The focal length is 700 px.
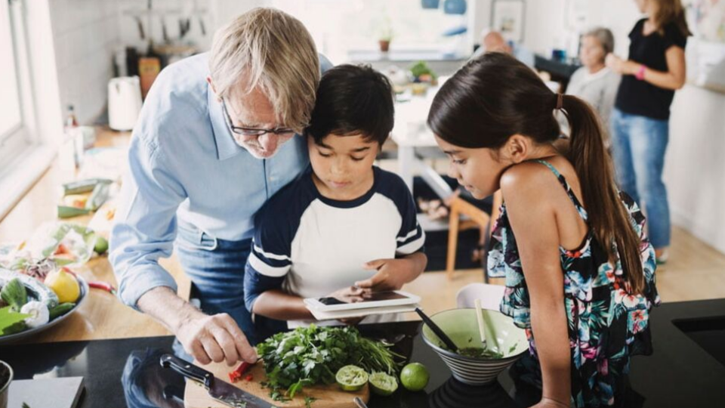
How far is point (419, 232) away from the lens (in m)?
1.78

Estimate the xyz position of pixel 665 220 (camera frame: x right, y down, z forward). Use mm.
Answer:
(1698, 91, 3898)

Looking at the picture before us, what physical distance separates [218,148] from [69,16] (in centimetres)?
210

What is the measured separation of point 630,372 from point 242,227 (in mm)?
934

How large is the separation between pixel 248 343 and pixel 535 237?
56cm

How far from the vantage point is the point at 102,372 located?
137 centimetres

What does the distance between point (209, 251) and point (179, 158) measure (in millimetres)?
318

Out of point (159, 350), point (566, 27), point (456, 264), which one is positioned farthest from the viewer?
point (566, 27)

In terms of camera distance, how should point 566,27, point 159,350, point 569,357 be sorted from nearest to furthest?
point 569,357 < point 159,350 < point 566,27

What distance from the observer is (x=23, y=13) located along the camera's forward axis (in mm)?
2898

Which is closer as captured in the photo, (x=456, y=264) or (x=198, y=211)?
(x=198, y=211)

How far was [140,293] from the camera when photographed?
4.86 feet

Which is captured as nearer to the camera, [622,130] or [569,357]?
[569,357]

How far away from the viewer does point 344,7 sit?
16.9 ft

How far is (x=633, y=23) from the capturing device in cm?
473

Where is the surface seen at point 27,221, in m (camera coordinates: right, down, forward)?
(-1.09, 0.06, 2.27)

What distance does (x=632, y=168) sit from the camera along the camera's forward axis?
4215mm

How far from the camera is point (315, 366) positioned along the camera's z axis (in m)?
1.24

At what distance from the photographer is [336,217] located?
5.42ft

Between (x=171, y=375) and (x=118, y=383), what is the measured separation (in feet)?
0.33

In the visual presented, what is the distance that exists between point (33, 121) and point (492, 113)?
2.44 metres

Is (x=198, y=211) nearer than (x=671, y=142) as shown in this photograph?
Yes

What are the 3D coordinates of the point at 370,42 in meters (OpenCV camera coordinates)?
(0.07, -1.46, 6.29)
